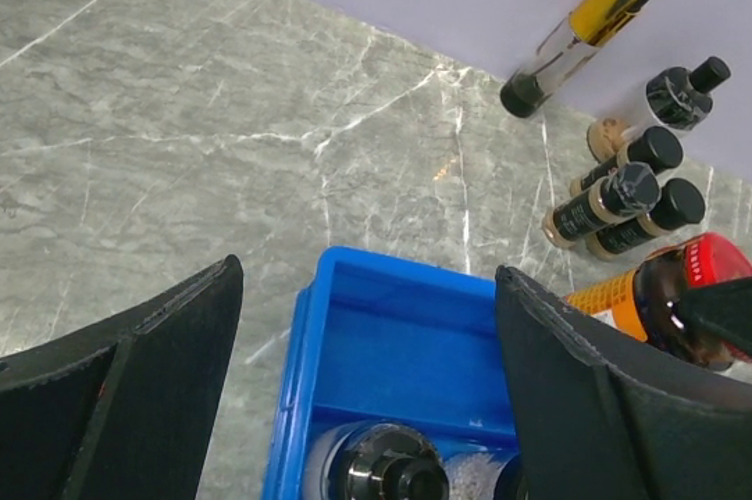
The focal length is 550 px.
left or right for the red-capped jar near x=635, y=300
right
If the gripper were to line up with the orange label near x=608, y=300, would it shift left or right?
right
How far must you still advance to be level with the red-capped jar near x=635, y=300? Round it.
approx. 6 centimeters
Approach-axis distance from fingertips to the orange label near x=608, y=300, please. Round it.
approx. 7 centimeters
